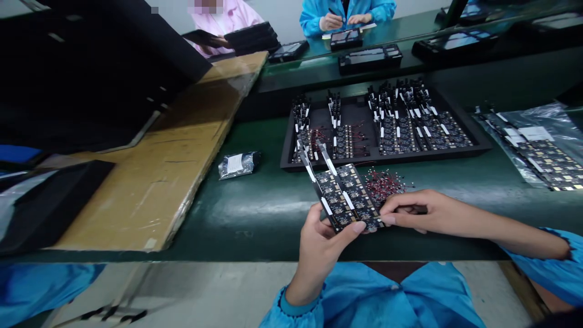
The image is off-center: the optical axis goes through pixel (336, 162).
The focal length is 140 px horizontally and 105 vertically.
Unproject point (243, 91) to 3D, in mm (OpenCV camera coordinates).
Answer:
(-386, -391, 588)

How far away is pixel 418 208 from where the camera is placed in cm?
22.4

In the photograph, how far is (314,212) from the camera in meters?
0.228

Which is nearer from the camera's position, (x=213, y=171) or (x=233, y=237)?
(x=233, y=237)

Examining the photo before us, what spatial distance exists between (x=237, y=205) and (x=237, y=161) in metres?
0.151

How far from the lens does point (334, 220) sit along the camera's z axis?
0.735ft

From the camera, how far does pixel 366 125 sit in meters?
0.377

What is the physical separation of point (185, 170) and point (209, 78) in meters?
0.672

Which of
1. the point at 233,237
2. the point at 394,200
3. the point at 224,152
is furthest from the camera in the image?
the point at 224,152

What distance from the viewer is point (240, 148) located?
1.464ft

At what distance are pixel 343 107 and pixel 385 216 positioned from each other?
397 mm

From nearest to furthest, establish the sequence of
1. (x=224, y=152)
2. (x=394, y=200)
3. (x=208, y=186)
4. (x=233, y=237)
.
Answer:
(x=394, y=200) < (x=233, y=237) < (x=208, y=186) < (x=224, y=152)

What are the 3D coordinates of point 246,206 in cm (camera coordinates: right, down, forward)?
(-20.8, 13.4, 32.9)

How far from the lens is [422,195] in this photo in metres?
0.194

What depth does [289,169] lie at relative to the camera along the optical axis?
0.335 metres

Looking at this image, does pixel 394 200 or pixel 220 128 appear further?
pixel 220 128

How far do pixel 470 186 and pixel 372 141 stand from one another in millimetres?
225

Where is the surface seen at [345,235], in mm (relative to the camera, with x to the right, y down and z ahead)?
(12, 136, 202)

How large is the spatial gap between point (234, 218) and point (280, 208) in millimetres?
114

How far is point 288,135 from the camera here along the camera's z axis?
374 mm

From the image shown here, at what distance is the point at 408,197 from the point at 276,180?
29.5cm

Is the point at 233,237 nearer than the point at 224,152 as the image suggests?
Yes

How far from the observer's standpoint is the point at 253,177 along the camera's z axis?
0.370 metres
